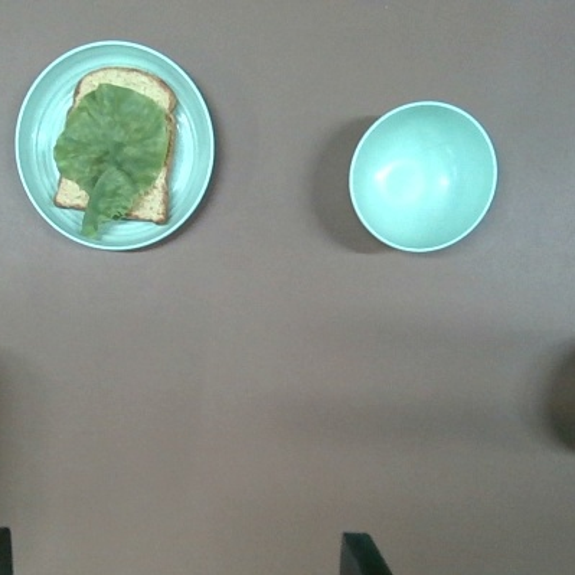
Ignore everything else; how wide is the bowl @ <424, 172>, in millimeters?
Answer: Approx. 134 mm
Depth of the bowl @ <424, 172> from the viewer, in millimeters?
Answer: Approx. 555 mm
